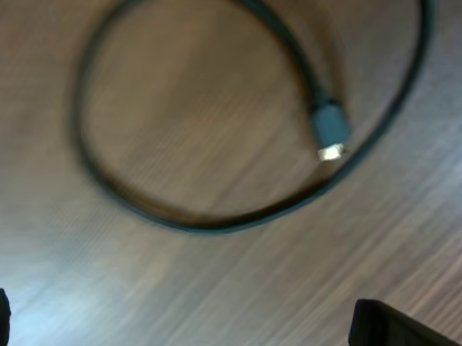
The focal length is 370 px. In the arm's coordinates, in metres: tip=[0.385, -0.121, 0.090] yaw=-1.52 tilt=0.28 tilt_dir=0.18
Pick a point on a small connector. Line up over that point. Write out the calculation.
Small connector: at (332, 131)
Where the gripper would land: (193, 220)
Gap right in the image ≈ 0.068 m
Gap up in the image ≈ 0.048 m
Image right, in the arm's axes = (cos(yaw), sin(yaw)) = (cos(-1.52), sin(-1.52)) = (0.051, -0.999)
Image up, in the arm's axes = (-sin(yaw), cos(yaw)) = (0.999, 0.051)
Move = gap right × image right + gap up × image up = 0.068 × (0.051, -0.999) + 0.048 × (0.999, 0.051) = (0.051, -0.065) m
New position = tip + move = (0.385, -0.121) + (0.051, -0.065) = (0.436, -0.186) m
Distance to move = √(0.051² + (-0.065)²) = 0.083 m
Lined up before the move (within 0.02 m)? 0.083 ≥ 0.02, so no
